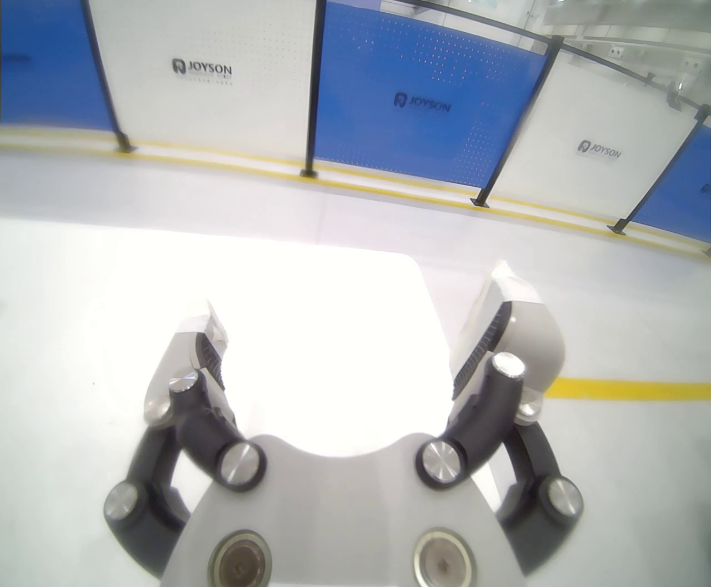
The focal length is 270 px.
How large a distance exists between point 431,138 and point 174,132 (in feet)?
6.17

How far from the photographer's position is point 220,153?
2.01 metres

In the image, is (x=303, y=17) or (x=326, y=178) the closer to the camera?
(x=303, y=17)

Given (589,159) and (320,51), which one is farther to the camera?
(589,159)

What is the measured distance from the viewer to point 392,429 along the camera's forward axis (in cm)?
26.4

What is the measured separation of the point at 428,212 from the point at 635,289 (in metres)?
1.51

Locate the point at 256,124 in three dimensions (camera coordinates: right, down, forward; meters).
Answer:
(-0.672, -1.140, 1.864)

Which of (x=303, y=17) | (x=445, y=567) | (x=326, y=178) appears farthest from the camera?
(x=326, y=178)

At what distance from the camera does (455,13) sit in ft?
4.71

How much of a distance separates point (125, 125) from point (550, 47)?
9.602 feet

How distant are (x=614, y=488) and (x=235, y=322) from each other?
1.41 m

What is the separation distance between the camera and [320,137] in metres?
1.91

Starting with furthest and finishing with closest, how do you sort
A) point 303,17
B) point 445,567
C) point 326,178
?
point 326,178 > point 303,17 > point 445,567

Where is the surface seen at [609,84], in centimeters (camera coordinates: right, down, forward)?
(170.4, -132.7, 157.4)

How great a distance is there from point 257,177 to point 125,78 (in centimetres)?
106.8

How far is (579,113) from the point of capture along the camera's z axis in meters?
1.71

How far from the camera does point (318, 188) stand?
1958mm

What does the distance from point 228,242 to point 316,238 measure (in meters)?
1.13

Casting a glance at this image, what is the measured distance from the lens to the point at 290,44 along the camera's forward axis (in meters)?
1.54

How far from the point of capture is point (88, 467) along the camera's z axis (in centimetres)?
20.2

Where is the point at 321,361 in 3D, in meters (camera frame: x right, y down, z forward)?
(-0.034, 0.087, 0.307)

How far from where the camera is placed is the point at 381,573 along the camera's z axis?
0.146ft

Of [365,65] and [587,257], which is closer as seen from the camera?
[365,65]
